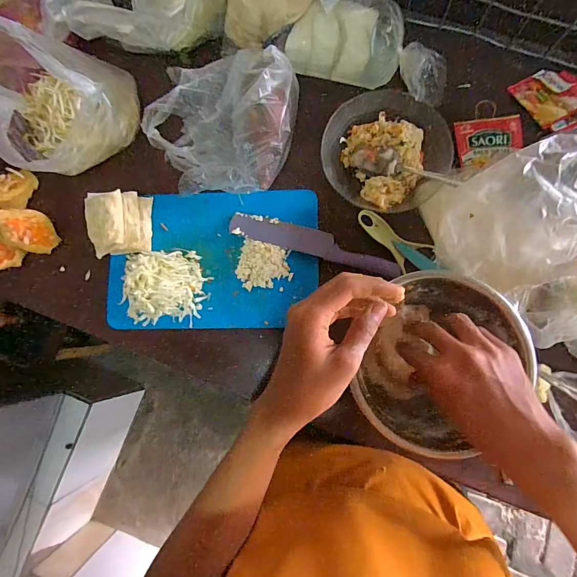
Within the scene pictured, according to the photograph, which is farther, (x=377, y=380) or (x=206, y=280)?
(x=206, y=280)

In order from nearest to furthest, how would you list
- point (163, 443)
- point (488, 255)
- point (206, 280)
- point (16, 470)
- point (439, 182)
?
point (488, 255) < point (439, 182) < point (206, 280) < point (16, 470) < point (163, 443)

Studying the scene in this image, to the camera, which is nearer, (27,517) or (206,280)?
(206,280)

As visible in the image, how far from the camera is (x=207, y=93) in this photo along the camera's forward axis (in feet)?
1.505

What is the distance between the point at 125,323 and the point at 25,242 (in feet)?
0.583

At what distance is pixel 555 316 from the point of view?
1.232 ft

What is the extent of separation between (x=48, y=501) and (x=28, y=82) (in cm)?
111.5

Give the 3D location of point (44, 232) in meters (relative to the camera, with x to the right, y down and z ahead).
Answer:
(-0.337, -0.077, 0.494)

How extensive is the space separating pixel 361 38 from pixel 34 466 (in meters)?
1.299

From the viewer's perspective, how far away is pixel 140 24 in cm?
40.7

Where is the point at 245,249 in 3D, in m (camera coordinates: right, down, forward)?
(-0.058, -0.052, 0.482)

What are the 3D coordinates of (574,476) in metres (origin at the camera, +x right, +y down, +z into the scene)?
(0.231, 0.152, 0.288)

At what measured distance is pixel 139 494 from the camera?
1.370 meters

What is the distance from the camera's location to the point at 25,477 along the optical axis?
100.9 centimetres

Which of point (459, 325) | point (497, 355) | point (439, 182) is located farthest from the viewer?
point (439, 182)

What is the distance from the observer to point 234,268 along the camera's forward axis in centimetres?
48.8

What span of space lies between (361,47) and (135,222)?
1.235 feet

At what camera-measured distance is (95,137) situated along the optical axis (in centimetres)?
47.6

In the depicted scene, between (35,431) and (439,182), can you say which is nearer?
(439,182)

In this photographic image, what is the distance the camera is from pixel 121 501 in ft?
4.382

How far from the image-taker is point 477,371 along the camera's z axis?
1.021 feet

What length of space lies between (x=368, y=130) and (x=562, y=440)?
396mm

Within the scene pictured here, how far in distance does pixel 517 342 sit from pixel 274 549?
0.302m
